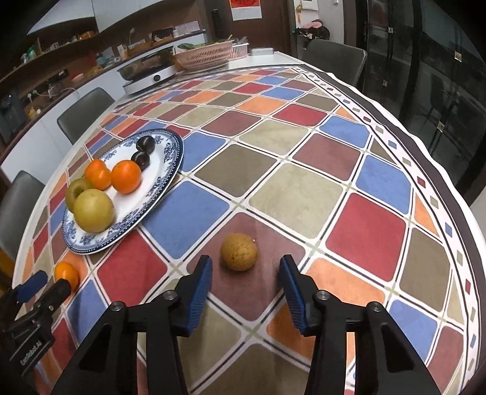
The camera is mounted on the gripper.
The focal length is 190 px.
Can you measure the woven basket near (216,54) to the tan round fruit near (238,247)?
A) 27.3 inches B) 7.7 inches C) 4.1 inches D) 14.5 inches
A
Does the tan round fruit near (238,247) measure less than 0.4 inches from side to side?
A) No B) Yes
A
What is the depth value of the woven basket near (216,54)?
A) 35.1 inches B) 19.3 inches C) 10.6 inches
B
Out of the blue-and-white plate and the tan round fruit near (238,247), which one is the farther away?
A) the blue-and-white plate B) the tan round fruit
A
